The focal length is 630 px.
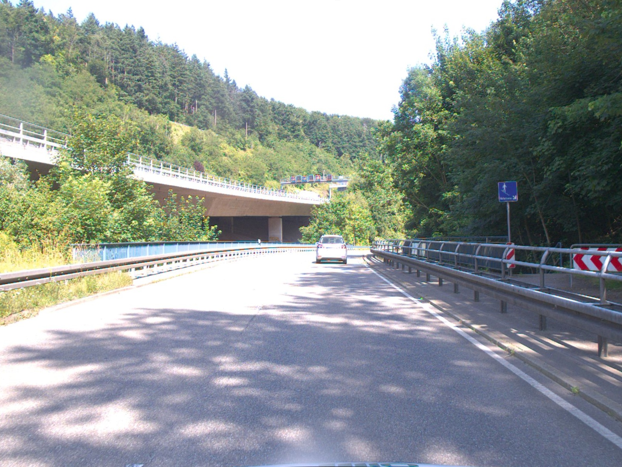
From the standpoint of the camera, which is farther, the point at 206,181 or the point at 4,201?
the point at 206,181

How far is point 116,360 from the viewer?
7612 mm

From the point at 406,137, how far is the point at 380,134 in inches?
80.5

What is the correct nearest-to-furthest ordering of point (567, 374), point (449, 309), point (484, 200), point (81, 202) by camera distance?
point (567, 374), point (449, 309), point (81, 202), point (484, 200)

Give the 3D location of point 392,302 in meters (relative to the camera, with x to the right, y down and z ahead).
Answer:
(1.84, 1.48, 14.14)

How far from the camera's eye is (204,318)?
11.4 metres

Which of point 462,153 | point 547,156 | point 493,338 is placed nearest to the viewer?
point 493,338

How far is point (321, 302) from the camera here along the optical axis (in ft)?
45.7

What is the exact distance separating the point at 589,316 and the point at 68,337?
7.01 m

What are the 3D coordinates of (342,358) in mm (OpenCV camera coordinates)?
(391, 1475, 7760)

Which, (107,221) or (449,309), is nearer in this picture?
(449,309)

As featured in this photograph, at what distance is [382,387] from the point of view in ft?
20.6

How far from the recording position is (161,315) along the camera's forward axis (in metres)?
11.8

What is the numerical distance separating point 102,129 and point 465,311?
66.9 feet

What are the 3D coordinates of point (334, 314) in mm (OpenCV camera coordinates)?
(443, 1461, 11935)

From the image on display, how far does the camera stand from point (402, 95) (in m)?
46.2

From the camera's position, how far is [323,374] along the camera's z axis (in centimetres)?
688

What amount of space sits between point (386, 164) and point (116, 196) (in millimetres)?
23818

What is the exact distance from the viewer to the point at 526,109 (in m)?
24.3

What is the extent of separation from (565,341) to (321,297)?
7.44m

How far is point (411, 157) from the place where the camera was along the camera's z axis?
44876 mm

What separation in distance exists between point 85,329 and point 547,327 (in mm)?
7127
